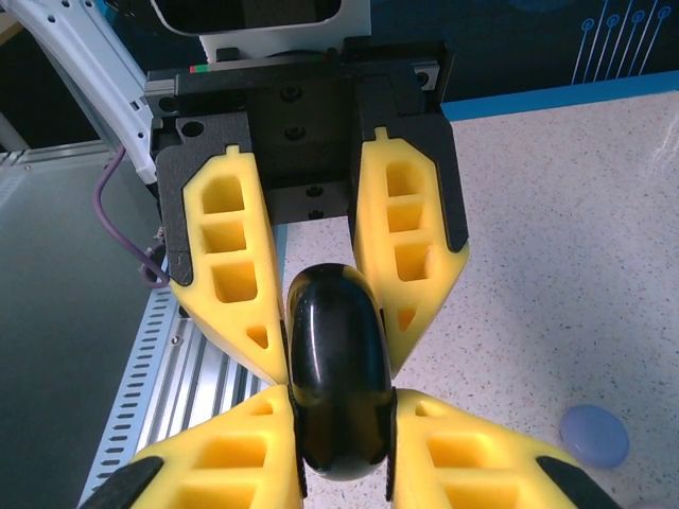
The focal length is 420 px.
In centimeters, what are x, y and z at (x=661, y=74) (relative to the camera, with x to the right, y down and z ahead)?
(54.5, -31.3, 69.9)

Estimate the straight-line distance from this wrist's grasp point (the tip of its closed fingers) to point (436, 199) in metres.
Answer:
0.06

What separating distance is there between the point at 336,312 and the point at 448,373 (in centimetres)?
34.7

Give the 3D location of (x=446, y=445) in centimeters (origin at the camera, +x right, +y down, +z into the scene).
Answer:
(1.8, 3.1, 6.9)

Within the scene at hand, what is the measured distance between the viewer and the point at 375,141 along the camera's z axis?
0.12 meters

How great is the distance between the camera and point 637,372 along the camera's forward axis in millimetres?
373

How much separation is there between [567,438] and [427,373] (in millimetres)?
126

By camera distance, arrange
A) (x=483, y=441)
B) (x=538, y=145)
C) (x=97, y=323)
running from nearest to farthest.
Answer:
(x=483, y=441) < (x=97, y=323) < (x=538, y=145)

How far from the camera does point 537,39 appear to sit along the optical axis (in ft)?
2.16

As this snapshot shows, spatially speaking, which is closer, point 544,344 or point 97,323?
point 544,344

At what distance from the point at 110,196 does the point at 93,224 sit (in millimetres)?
62

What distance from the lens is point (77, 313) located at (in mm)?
518

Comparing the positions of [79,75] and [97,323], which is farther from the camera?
[97,323]

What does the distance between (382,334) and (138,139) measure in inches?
15.14

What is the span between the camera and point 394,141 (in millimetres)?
115

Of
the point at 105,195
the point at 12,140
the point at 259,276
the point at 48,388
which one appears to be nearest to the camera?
the point at 259,276

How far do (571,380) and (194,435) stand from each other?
39.6 cm

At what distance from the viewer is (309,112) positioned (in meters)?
0.13

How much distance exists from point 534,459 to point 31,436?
1.698 ft

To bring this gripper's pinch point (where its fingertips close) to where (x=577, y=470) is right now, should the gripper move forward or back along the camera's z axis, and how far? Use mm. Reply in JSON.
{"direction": "back", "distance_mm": 35}

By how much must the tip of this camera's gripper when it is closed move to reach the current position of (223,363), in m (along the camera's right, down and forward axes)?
(-0.126, 0.076, 0.347)

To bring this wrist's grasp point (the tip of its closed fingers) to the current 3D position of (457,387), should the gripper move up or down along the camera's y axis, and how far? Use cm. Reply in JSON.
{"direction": "down", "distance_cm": 8.6}

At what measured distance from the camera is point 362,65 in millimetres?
124

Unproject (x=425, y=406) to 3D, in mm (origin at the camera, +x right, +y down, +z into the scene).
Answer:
(16, 29, 80)

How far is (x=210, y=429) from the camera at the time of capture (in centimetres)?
7.0

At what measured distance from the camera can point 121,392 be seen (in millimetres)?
432

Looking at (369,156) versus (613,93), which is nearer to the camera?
(369,156)
